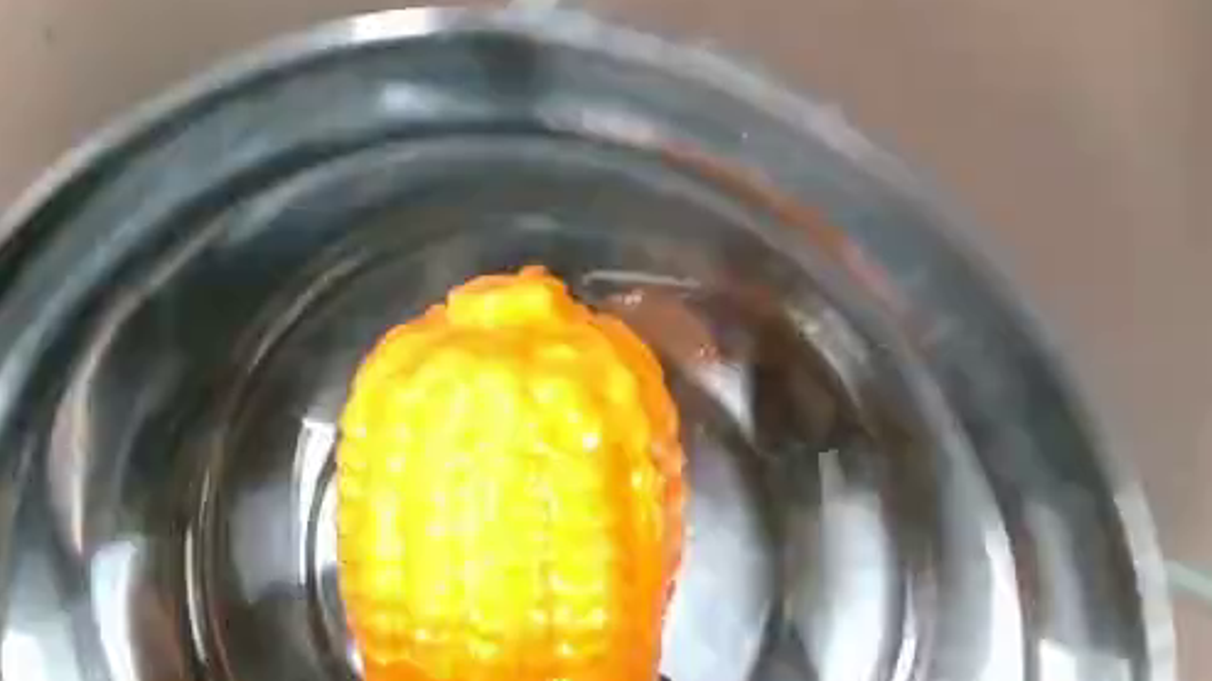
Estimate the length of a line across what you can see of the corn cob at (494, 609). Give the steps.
True size: about 3.9 cm
Edge pixels: (345, 609), (665, 609)
Apparent size = 665 - 345 = 320 px
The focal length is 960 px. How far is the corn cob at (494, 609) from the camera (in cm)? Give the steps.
Distance = focal length * true size / apparent size = 960 * 3.9 / 320 = 11.7 cm
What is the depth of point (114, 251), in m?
0.18
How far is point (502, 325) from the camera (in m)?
0.12
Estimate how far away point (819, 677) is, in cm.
23.6
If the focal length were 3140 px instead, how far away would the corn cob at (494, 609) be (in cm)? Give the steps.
Distance = focal length * true size / apparent size = 3140 * 3.9 / 320 = 38.3 cm
